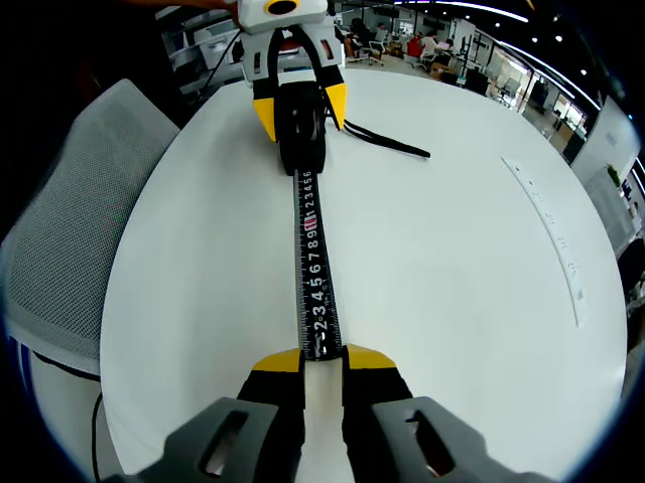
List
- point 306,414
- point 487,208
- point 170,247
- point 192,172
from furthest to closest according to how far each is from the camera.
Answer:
point 192,172, point 487,208, point 170,247, point 306,414

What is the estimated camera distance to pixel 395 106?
310 mm

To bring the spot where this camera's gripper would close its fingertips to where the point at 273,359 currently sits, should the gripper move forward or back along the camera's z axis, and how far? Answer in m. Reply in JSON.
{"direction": "back", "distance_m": 0.036}

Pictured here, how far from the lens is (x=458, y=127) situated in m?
0.29

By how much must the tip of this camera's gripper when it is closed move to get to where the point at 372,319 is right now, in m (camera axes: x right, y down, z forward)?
(0.028, -0.012, 0.015)

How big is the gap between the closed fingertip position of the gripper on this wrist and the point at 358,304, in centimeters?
3.6

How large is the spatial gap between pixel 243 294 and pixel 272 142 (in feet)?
0.64

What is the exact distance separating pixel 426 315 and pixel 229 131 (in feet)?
1.14

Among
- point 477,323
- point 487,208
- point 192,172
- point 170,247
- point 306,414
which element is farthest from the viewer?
point 192,172

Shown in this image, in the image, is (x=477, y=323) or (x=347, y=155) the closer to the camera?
(x=477, y=323)

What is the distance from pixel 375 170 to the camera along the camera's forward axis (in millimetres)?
214

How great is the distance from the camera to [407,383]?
0.12 meters

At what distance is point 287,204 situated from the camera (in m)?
0.19

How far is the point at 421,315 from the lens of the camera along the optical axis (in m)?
0.14

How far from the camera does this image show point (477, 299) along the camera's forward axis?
14.4 centimetres

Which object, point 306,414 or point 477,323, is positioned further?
point 477,323

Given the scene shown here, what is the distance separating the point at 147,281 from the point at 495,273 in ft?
1.10

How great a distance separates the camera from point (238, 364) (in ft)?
0.41

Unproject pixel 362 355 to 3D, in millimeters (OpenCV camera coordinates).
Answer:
(18, 53, 94)

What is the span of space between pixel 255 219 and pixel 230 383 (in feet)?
0.45

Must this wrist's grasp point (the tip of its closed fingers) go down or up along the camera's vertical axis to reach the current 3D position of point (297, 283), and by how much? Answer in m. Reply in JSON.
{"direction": "up", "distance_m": 0.038}

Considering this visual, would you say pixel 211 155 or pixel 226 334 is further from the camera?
pixel 211 155

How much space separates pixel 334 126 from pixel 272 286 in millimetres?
232

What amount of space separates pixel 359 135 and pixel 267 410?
281 millimetres

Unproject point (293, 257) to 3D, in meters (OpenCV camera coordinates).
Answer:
(-0.025, 0.007, 0.164)

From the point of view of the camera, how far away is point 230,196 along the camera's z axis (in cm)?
19.8

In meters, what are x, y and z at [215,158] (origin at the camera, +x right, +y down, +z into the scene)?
(-0.145, -0.119, 0.235)
